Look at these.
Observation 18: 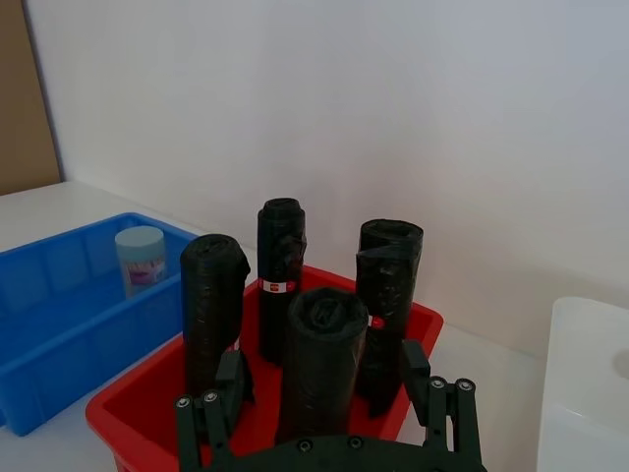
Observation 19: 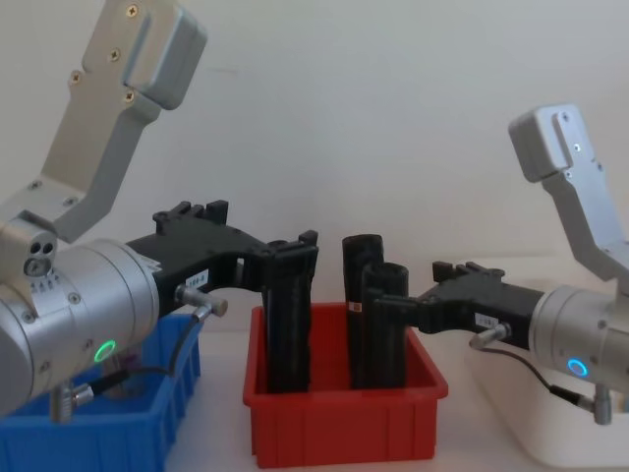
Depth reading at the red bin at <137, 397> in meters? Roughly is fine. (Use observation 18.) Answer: 0.27
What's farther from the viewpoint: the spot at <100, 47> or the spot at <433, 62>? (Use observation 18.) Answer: spot at <100, 47>
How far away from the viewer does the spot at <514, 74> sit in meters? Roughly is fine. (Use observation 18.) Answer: 0.34
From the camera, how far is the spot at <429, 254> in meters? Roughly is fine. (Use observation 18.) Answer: 0.44
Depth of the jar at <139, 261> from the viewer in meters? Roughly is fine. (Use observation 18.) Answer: 0.41
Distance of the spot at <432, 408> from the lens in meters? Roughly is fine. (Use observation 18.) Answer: 0.13
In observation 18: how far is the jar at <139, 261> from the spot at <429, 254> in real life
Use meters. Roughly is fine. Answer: 0.32
